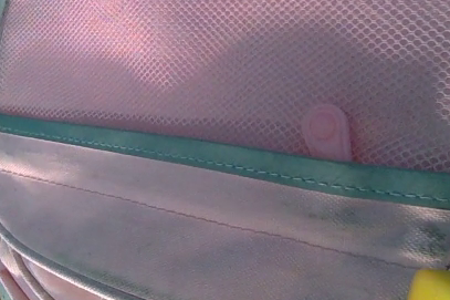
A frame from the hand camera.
If the camera were rotated 180 degrees about its viewing axis, would the teal strip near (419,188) appear to the left of the gripper?

yes

Is the teal strip closer to the left or right edge of the photo?

right

